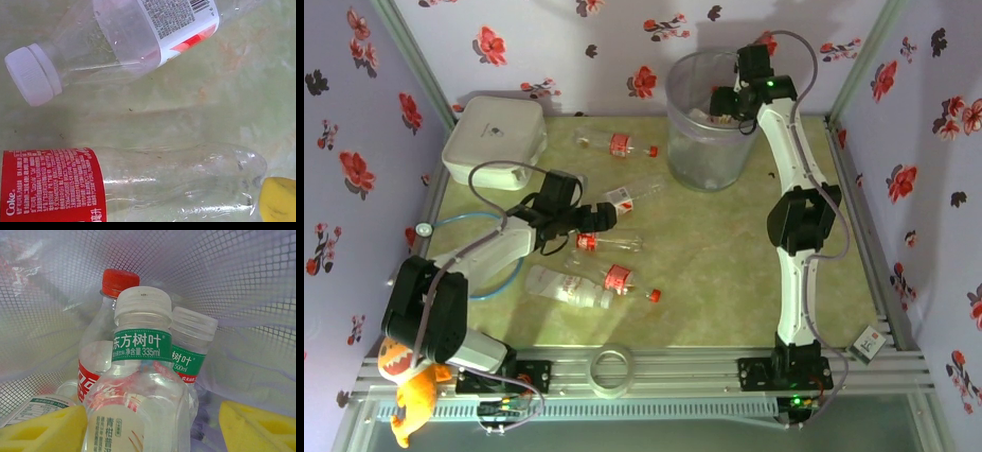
The red-labelled Coke bottle near 108,192 and the spot at 113,69: which of them is farther from the lens?
Answer: spot at 113,69
The spot at 295,210 and the white-capped bottle near 163,14: which of them is farther from the lens?
Answer: white-capped bottle near 163,14
The spot at 87,38 and the spot at 278,50: which of them is farther from the lens?
Answer: spot at 278,50
The spot at 66,101 and the spot at 91,201: which of them is farther from the lens?
Answer: spot at 66,101
the depth at the spot at 167,203? Measure in millimetres. Digits only.
Answer: 152
Give the 3D distance separating the spot at 167,203 and the white-capped bottle near 163,14. Measure in millimetres. Digits only.
Answer: 103
